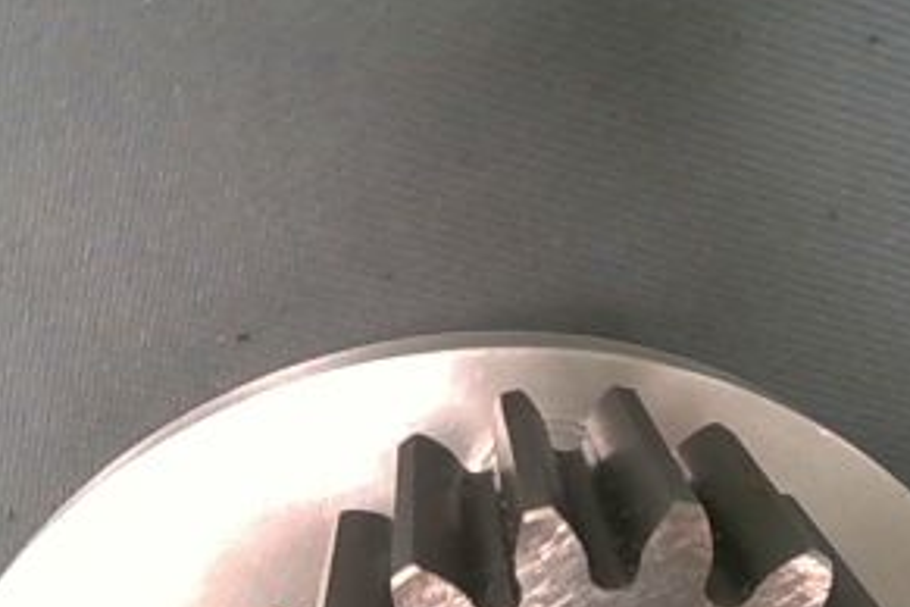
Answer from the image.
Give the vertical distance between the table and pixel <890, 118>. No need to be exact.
0.00 m
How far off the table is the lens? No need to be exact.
0.13 m
